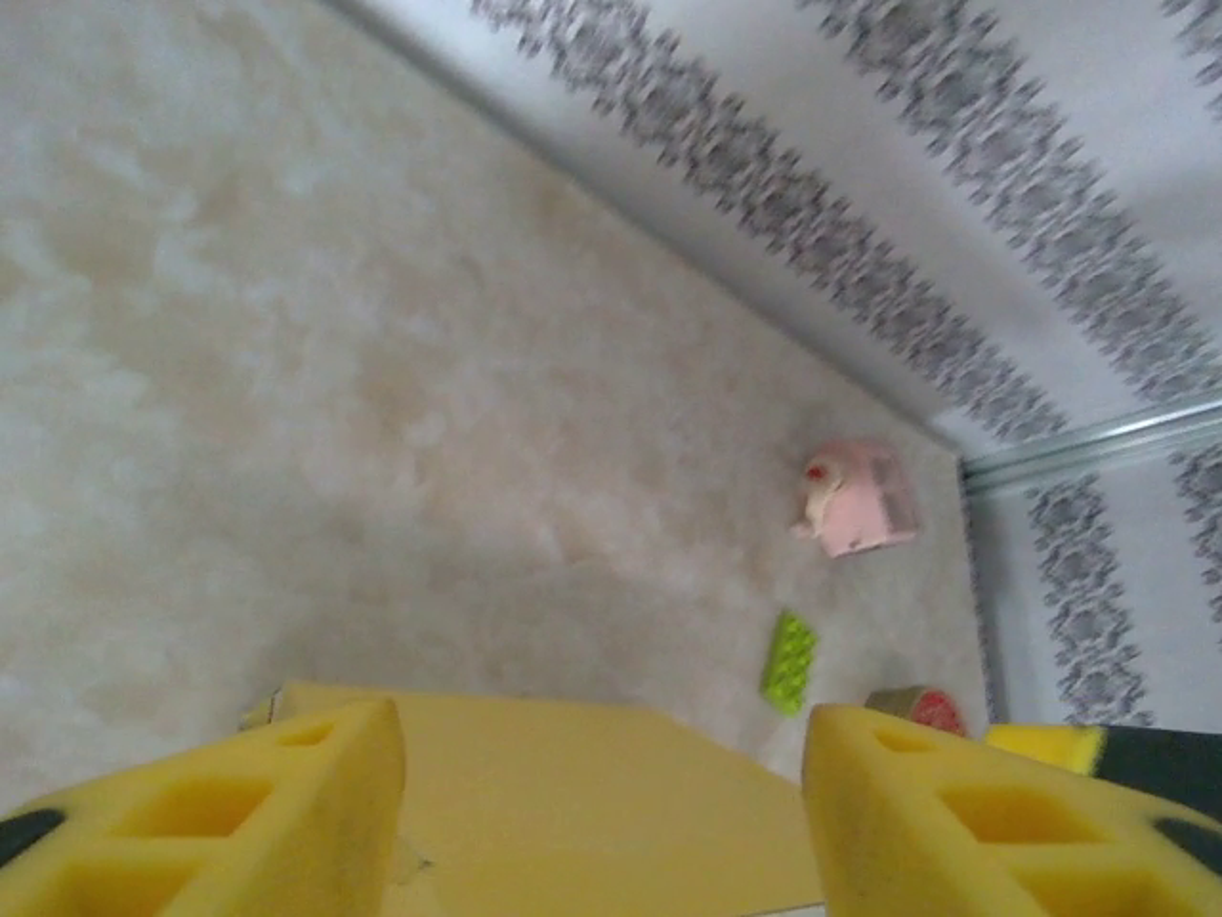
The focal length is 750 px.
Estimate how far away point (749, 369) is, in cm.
58.8
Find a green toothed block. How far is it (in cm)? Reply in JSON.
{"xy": [791, 654], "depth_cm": 50.3}
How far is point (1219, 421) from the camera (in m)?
0.690
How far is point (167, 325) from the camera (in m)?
0.309
